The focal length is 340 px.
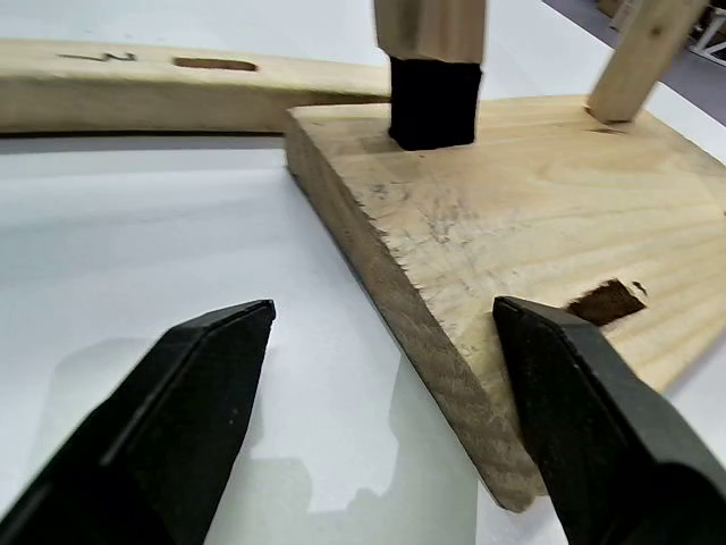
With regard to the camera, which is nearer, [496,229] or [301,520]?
[301,520]

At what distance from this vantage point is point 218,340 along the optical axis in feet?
0.23

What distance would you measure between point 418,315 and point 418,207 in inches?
1.67

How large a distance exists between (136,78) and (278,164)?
2.41 inches

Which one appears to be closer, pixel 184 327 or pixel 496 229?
pixel 184 327

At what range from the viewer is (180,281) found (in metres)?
0.11

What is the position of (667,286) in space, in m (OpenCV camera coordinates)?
(0.107, -0.001, 0.127)

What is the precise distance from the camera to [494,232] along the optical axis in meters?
0.12

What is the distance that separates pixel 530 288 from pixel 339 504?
84mm

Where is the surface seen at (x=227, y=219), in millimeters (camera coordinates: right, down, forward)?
(-58, -27, 132)

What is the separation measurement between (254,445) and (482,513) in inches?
2.49

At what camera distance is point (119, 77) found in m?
0.14

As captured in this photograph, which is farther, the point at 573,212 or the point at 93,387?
the point at 573,212

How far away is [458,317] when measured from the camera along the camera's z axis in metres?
0.10

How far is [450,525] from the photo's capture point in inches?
3.50

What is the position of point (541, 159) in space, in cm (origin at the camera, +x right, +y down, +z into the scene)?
(7.7, -6.1, 16.2)

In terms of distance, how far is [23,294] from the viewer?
100 millimetres

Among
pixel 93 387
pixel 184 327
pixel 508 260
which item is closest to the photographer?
pixel 184 327

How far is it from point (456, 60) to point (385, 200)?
0.194 feet

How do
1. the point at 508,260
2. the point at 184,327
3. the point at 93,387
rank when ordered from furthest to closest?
the point at 508,260, the point at 93,387, the point at 184,327

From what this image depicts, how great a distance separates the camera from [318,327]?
113mm

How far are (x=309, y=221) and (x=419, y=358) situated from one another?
0.238 feet

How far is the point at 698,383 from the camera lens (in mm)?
132
